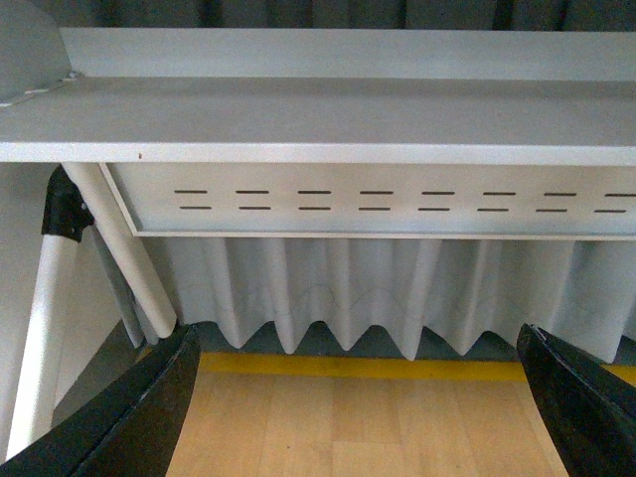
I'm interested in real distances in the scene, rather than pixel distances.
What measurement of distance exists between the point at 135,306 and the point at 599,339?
0.869 metres

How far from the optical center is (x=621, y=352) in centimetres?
74.6

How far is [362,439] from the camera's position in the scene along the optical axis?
2.255ft

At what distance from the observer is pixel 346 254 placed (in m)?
0.718

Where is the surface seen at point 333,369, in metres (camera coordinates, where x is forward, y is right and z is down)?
(0.807, 0.032, 0.254)

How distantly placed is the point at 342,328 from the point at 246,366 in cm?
21.2

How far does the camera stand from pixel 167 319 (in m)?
0.702

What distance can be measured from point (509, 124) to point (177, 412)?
434 millimetres

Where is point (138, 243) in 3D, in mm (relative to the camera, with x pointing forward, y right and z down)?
(610, -276, -1)

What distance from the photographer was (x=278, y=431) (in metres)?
0.702

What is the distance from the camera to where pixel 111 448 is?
6.5 cm

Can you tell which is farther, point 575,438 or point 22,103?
point 22,103

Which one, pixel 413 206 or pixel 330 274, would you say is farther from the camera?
pixel 330 274

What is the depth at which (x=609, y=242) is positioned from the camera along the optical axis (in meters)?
0.679

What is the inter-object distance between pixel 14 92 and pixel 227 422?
1.950 ft

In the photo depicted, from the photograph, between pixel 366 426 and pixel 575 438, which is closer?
pixel 575 438

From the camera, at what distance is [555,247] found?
0.686 metres
